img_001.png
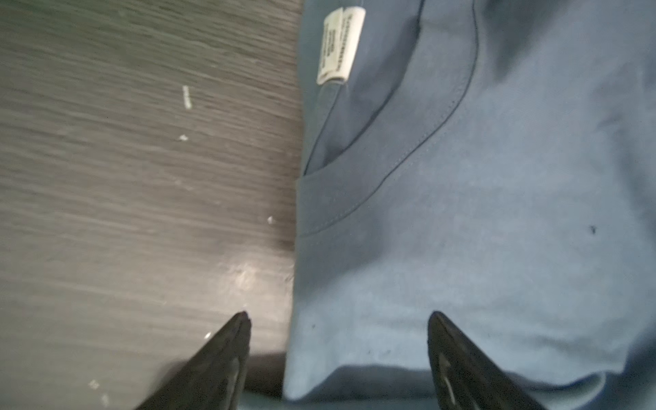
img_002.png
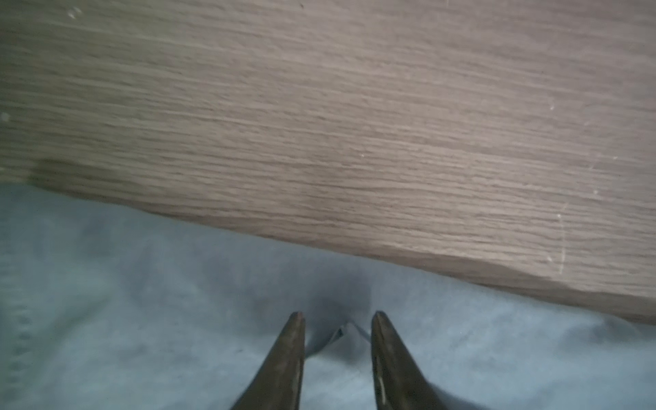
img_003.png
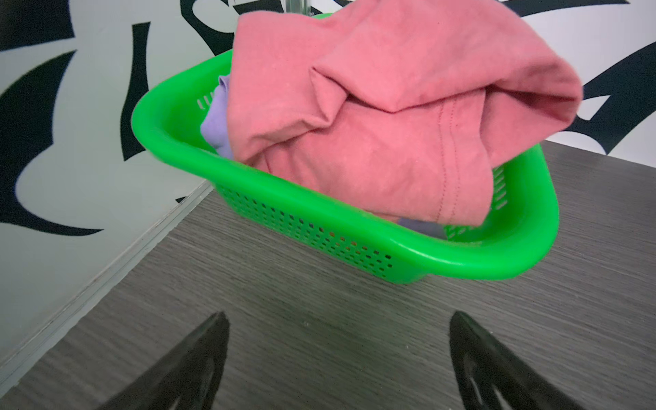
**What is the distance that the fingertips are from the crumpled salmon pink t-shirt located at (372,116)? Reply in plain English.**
The crumpled salmon pink t-shirt located at (372,116) sits 11.2 cm from the gripper's fingertips.

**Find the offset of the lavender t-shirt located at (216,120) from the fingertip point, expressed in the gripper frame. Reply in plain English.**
The displacement from the fingertips to the lavender t-shirt located at (216,120) in the end-effector frame is 7.8 cm left, 6.2 cm up and 10.0 cm forward.

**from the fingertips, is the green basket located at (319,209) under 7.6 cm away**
Yes.

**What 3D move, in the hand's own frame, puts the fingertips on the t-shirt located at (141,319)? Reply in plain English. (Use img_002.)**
To land the fingertips on the t-shirt located at (141,319), translate the gripper 8.1 cm left, 0.1 cm up and 0.5 cm forward.

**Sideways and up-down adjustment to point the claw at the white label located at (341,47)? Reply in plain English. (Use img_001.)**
In the wrist camera view, aligning the jaws with the white label located at (341,47) takes a move of 0.4 cm right and 9.8 cm up.

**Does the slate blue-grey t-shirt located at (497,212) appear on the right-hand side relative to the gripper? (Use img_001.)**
Yes.

